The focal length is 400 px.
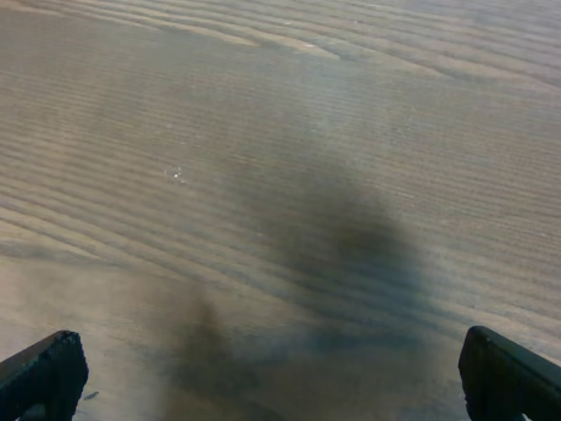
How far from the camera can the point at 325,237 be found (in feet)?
0.689

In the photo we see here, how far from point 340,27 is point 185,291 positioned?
223 mm

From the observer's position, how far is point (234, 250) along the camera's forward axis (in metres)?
0.205

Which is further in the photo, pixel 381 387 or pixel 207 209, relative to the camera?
pixel 207 209

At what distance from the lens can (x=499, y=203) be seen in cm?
22.2

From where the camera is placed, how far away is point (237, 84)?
0.265 meters

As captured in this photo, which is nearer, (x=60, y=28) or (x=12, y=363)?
(x=12, y=363)

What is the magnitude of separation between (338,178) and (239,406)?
0.129 m

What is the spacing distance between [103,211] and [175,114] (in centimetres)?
7.8

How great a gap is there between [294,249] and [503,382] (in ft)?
0.433

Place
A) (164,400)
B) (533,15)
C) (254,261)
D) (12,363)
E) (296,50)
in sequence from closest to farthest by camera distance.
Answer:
(12,363) < (164,400) < (254,261) < (296,50) < (533,15)

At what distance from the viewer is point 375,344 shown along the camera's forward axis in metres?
0.184

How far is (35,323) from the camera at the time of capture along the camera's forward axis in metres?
0.184

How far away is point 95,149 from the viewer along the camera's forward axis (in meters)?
0.236

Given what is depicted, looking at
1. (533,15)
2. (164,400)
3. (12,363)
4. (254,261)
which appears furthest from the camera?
(533,15)

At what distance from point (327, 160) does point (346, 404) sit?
0.426 ft

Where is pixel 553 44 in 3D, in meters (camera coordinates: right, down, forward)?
(0.194, -0.118, 0.289)

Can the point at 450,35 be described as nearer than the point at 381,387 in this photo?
No

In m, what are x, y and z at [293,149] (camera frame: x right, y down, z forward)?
(0.007, -0.037, 0.238)

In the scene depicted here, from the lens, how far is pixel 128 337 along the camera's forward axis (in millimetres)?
182

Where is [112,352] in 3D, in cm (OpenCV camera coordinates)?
(-7.8, 6.5, 17.9)

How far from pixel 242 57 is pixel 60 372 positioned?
0.242m

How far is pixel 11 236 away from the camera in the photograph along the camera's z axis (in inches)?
8.14
